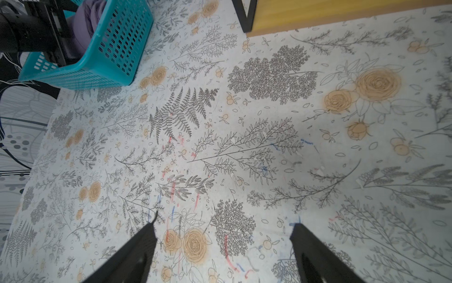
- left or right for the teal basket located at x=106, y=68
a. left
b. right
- a
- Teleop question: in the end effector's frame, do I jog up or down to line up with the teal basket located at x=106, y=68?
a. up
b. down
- a
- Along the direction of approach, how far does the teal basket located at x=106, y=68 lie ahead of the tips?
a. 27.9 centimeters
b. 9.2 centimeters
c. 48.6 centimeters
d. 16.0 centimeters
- a
